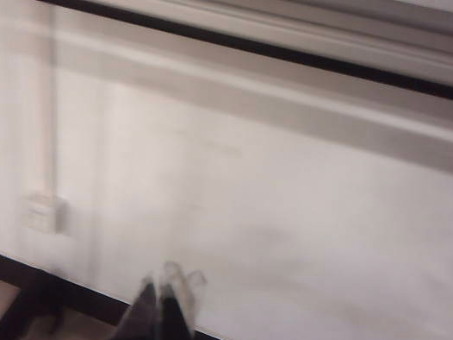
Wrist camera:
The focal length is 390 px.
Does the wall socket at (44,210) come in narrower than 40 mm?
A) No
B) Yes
A

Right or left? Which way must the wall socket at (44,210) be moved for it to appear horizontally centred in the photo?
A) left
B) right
B

